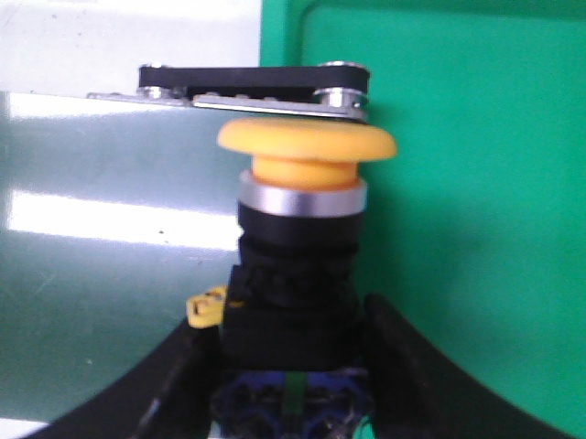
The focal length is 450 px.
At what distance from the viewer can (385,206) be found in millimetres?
276

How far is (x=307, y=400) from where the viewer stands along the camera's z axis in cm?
9.9

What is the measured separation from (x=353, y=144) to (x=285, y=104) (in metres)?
0.12

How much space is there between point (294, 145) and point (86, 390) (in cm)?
17.0

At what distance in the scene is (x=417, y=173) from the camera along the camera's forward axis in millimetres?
278

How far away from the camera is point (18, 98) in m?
0.21

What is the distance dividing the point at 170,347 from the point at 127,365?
0.421 ft

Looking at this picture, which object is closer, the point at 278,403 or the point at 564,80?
the point at 278,403

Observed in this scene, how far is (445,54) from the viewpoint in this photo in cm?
28.3

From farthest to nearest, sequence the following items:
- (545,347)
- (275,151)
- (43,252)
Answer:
(545,347) → (43,252) → (275,151)

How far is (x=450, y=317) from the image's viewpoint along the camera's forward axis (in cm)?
27.2

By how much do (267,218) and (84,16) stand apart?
25.5 centimetres

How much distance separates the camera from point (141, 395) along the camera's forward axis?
0.07m

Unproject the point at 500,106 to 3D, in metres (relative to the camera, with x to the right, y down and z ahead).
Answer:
(0.131, -0.064, 0.282)

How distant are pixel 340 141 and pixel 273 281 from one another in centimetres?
3.2

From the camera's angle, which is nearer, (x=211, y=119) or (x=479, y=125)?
(x=211, y=119)

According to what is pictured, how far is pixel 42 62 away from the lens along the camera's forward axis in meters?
0.28

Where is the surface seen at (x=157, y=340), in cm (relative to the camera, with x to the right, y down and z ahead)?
(-5.9, 5.8, 20.1)

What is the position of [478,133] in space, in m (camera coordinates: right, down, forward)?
(0.117, -0.046, 0.281)

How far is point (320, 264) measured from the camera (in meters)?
0.09

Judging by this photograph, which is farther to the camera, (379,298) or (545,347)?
(545,347)

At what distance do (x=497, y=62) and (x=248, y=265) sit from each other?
25.3cm

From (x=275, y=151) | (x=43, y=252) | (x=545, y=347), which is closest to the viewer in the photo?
(x=275, y=151)
